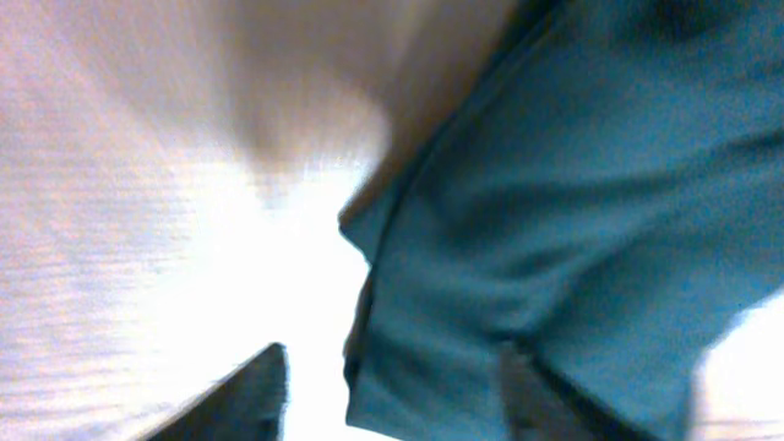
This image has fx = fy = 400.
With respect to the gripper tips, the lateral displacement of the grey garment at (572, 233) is 7.5 centimetres right.
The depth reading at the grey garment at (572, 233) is 16.5 centimetres.
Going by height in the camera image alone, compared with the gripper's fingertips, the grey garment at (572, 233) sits higher.
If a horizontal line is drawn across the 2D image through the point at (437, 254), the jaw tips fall below it.
